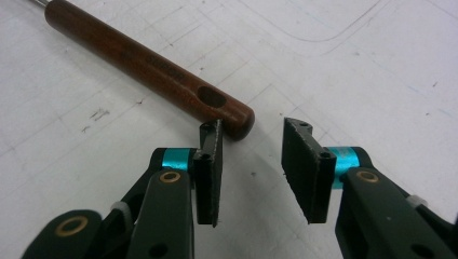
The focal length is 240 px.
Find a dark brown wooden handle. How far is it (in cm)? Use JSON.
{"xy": [146, 67], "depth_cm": 11.4}
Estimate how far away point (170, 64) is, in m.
0.12
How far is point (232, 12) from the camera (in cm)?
14.9
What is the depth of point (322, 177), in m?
0.07
